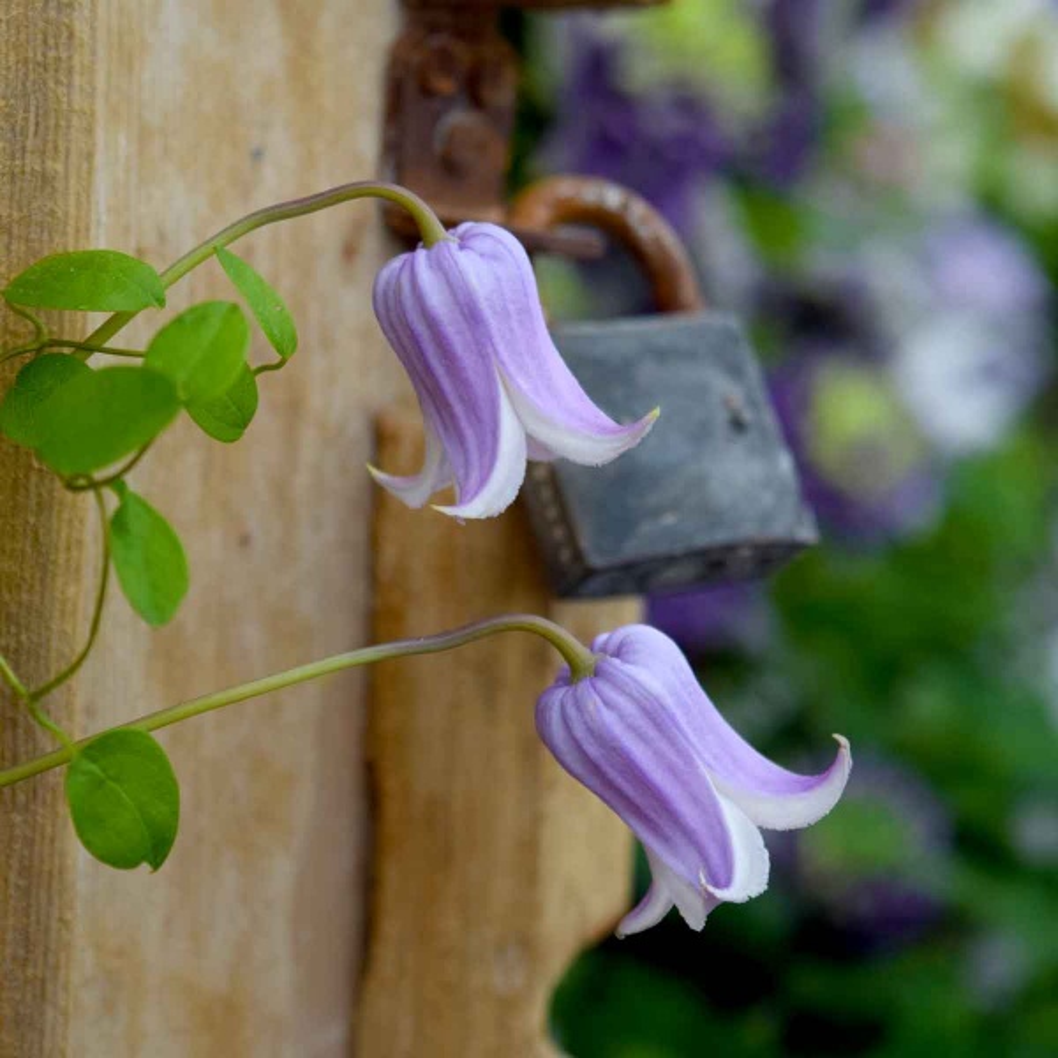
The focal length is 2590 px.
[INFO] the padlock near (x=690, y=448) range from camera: 454 millimetres.
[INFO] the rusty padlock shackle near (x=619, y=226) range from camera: 486 millimetres.
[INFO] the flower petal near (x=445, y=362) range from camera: 379 millimetres.
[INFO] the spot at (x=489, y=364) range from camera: 376 millimetres.
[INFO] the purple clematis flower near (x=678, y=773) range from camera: 382 millimetres.
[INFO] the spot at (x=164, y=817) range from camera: 362 millimetres.
